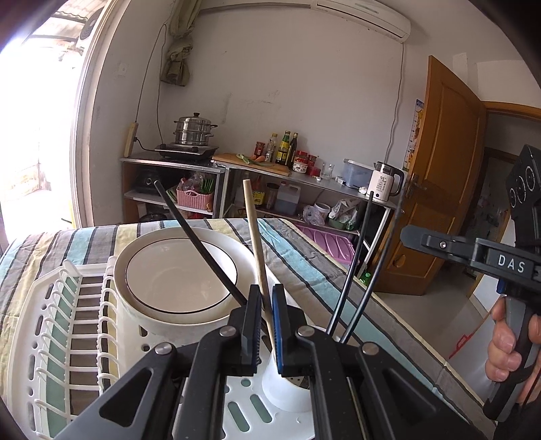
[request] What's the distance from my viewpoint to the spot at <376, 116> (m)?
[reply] 1.275 m
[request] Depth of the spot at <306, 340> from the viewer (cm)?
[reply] 7.5 cm
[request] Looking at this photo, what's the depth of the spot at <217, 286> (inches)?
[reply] 8.0 in
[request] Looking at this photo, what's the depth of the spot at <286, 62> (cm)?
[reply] 115.7 cm
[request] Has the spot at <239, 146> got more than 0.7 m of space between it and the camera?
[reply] Yes
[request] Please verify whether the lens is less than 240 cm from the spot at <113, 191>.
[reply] Yes
